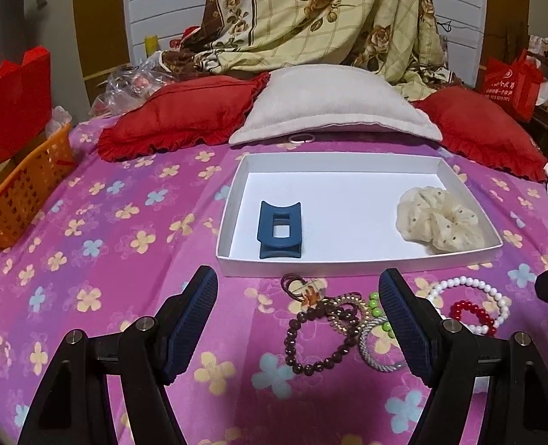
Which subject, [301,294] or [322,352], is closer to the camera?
[322,352]

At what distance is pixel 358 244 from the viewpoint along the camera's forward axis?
0.977 ft

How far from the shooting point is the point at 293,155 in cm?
40.0

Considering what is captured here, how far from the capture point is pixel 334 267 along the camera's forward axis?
0.831ft

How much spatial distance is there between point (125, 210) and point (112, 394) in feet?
0.903

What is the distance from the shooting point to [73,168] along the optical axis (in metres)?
0.452

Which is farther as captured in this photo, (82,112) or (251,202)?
(82,112)

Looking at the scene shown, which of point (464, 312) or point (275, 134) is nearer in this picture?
point (464, 312)

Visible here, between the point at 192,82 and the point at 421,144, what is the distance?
0.536 meters

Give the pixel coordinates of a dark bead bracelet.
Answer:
(318, 339)

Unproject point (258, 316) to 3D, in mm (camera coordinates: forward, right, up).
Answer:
(243, -15, -89)

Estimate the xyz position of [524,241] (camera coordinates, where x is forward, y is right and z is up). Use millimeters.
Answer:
(264, 368, -36)

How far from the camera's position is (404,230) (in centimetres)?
29.8

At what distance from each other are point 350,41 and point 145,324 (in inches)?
38.57

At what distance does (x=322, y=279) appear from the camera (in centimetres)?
26.7

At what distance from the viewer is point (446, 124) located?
478 millimetres

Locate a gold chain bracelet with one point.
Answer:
(346, 311)

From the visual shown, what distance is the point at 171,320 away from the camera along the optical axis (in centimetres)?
8.0

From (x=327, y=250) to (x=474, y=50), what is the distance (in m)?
1.400
